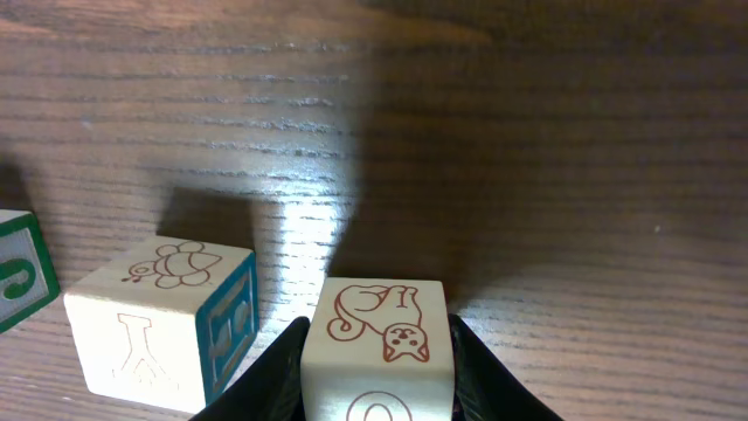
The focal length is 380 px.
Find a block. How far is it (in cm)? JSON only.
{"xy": [161, 309], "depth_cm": 7.7}
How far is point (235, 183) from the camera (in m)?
0.10
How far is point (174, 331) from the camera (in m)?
0.08
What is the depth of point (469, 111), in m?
0.08
